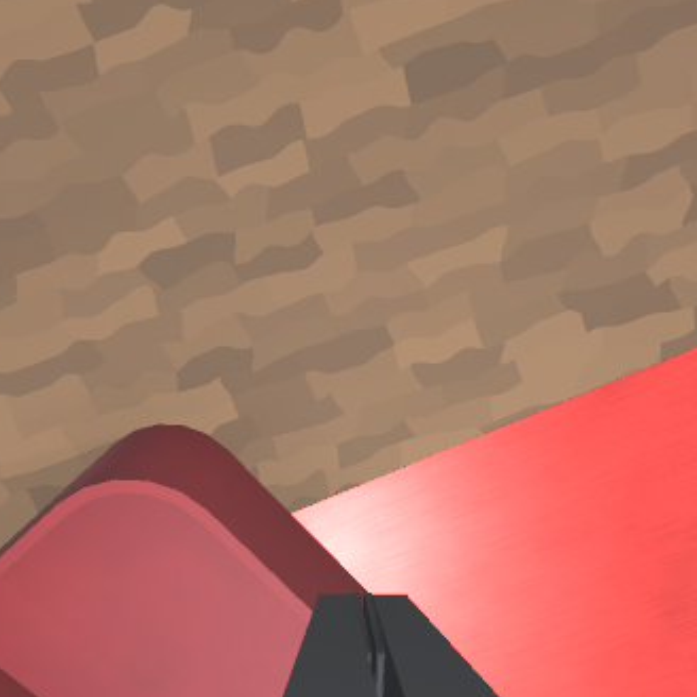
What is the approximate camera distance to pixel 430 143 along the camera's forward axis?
0.537ft

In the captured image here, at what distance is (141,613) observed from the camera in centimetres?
17.0

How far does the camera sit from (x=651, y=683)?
0.205 m

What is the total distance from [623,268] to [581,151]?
0.125 feet

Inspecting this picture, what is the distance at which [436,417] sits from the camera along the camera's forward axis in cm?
17.7

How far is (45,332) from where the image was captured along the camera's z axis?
0.155 m

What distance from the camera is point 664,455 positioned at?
0.622 feet

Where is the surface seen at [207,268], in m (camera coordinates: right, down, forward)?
(-0.045, -0.023, 0.160)

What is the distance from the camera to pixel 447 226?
0.168m

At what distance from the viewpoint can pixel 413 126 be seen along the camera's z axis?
162 millimetres

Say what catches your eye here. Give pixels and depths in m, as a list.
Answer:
- tray [111, 668]: 0.172 m

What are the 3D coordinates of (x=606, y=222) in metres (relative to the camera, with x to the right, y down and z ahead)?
(0.077, -0.036, 0.174)
